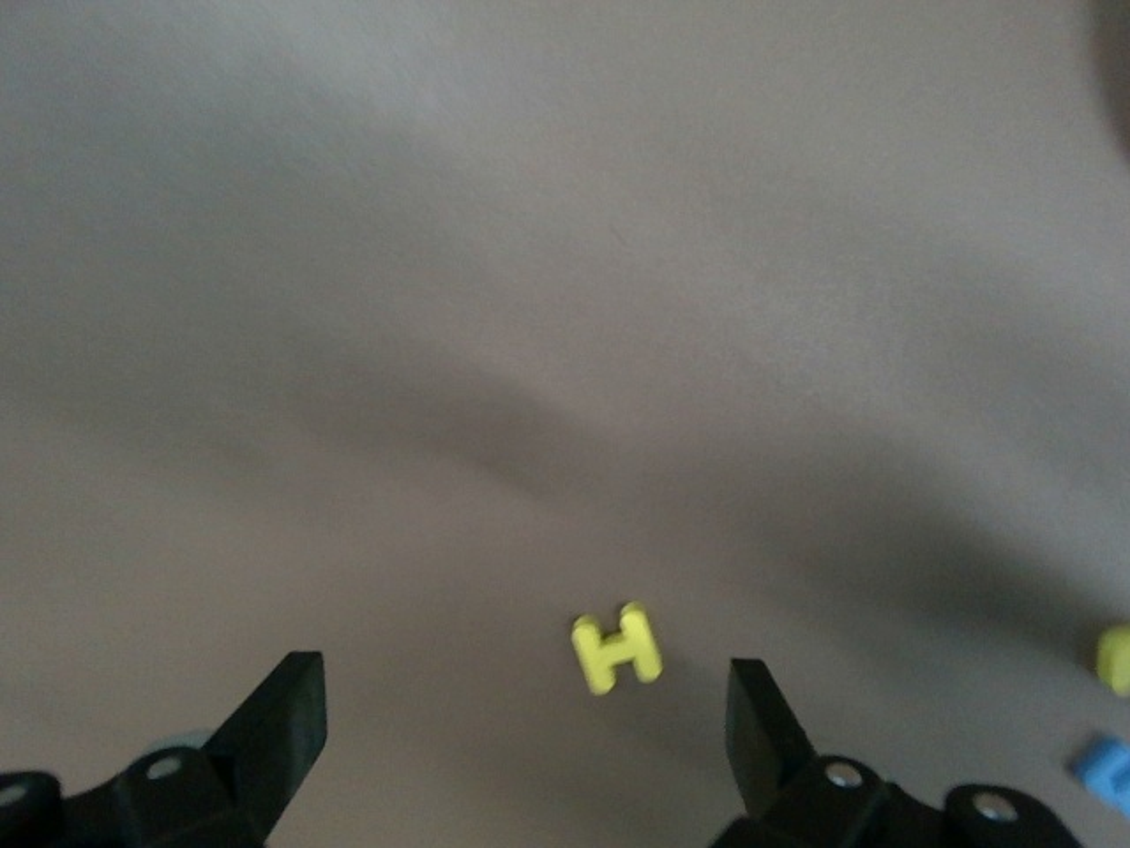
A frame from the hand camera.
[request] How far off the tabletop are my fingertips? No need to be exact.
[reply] 114 mm
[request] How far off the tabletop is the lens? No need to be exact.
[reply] 259 mm
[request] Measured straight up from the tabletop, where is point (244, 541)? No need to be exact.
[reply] 0 mm
